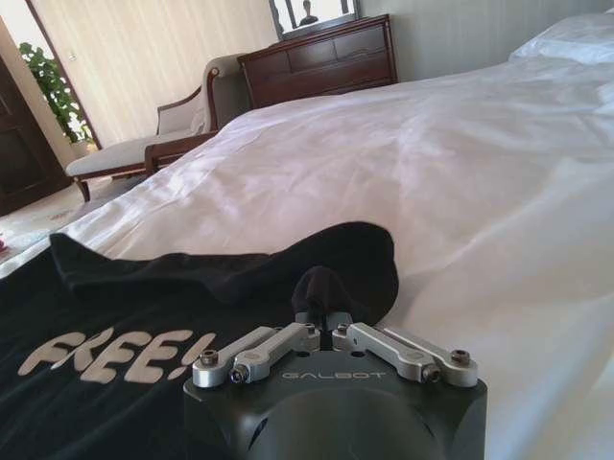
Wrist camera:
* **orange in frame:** False
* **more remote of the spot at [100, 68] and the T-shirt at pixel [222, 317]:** The spot at [100, 68]
